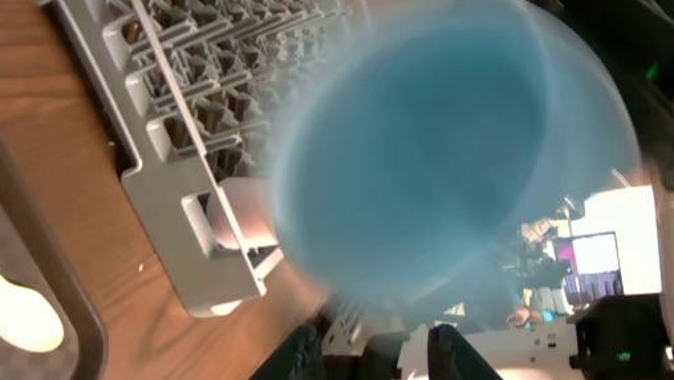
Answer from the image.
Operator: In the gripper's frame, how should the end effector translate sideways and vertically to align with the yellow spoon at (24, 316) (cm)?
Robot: Left 24.5 centimeters, down 14.0 centimeters.
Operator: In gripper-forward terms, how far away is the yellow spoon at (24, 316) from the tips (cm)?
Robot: About 16.2 centimeters.
